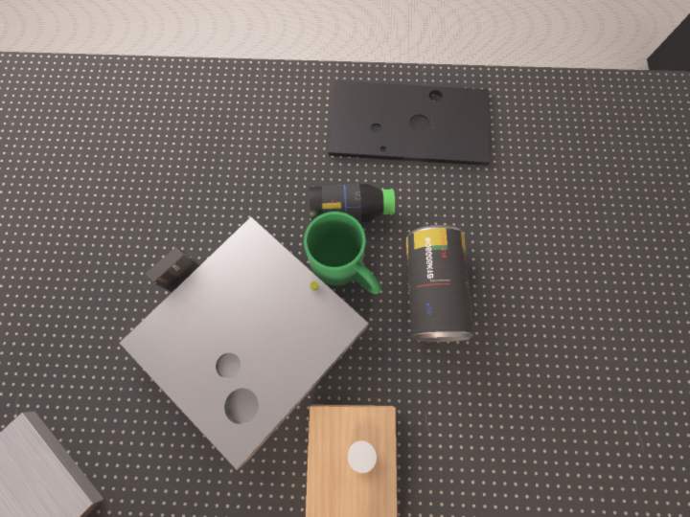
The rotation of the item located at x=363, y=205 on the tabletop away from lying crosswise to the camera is 3 deg.
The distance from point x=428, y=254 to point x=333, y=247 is 4.9 inches.
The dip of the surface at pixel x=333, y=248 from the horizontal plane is 0 deg.
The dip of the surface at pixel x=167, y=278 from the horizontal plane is 89 deg.
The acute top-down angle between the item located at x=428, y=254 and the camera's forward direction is 1 deg.
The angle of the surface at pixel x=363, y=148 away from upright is 89 deg.
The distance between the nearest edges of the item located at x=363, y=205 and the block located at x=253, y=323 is 1.8 inches.
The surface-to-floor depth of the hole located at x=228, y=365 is 0.4 inches.
